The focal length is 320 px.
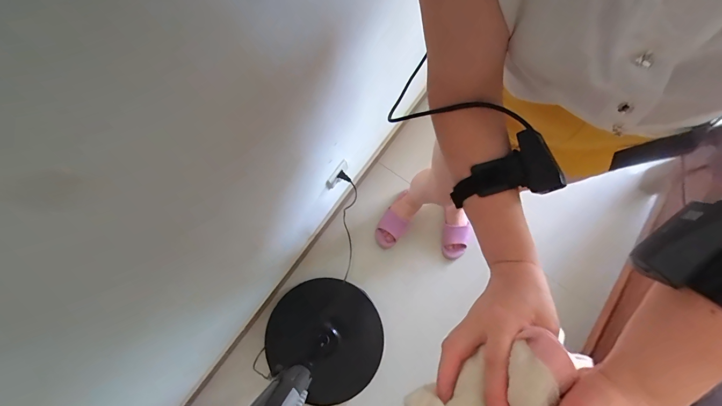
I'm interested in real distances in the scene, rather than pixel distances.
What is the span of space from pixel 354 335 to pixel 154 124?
0.98 meters

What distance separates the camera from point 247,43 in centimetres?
33.2

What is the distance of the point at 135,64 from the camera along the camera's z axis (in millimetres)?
207

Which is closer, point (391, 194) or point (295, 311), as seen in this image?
point (295, 311)

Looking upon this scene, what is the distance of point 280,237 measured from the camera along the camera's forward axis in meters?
0.84

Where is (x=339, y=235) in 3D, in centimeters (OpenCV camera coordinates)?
(-8.6, 13.1, 127.1)

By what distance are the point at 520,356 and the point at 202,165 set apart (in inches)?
16.28

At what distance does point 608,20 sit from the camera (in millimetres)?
197

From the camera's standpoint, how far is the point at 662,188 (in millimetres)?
1079

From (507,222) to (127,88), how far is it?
36.5 centimetres

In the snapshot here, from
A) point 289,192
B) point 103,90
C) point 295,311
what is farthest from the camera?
point 295,311

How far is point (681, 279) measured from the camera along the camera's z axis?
0.23 meters

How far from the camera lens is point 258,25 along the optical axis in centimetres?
33.1

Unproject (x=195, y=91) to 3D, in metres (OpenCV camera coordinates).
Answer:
(-0.158, -0.106, 0.300)

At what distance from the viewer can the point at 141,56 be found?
20.4 cm

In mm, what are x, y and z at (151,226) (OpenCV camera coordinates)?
(-294, 34, 444)

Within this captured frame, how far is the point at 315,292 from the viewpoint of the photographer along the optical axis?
1114 millimetres

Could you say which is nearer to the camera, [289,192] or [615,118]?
[615,118]

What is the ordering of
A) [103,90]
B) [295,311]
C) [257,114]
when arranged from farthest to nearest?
[295,311] → [257,114] → [103,90]

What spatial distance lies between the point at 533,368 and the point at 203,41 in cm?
38.0

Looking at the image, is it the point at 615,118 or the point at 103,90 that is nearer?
the point at 103,90

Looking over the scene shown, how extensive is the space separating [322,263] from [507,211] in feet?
3.19

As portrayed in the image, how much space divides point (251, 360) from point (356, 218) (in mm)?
636
